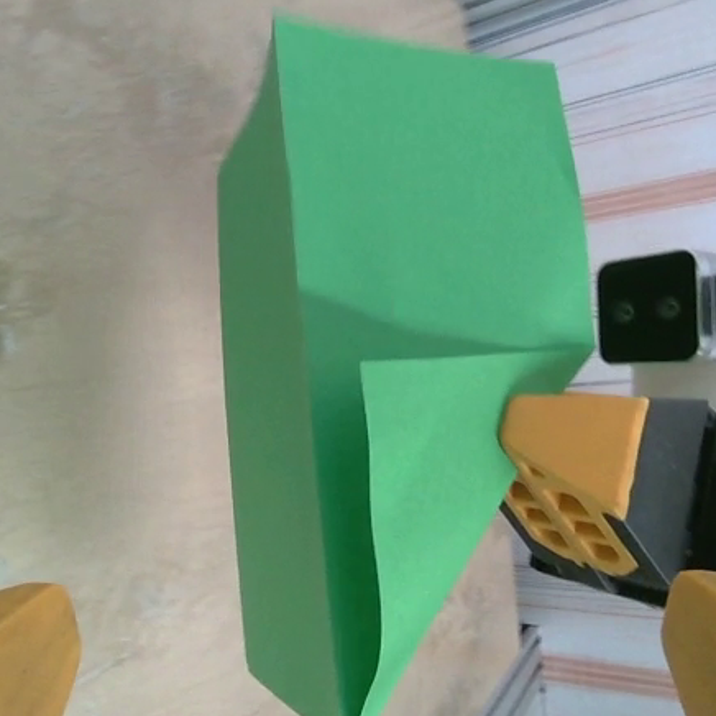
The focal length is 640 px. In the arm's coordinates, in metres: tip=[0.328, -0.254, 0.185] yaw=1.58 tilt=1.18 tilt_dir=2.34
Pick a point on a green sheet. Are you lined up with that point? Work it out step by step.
Green sheet: at (381, 309)
Where the gripper would land if it went straight down: left of the picture
Offset right in the picture ≈ 0.058 m
Offset up in the picture ≈ 0.067 m
Picture right, in the arm's axes = (cos(yaw), sin(yaw)) = (cos(1.58), sin(1.58)) = (-0.009, 1.000)
Picture up, in the arm's axes = (-sin(yaw), cos(yaw)) = (-1.000, -0.009)
Move = offset right × picture right + offset up × picture up = 0.058 × (-0.009, 1.000) + 0.067 × (-1.000, -0.009) = (-0.068, 0.057) m
Target = tip + move = (0.328, -0.254) + (-0.068, 0.057) = (0.260, -0.197) m
Distance to move = √((-0.068)² + 0.057²) = 0.089 m
Lined up (within 0.02 m)? 0.089 ≥ 0.02, so no
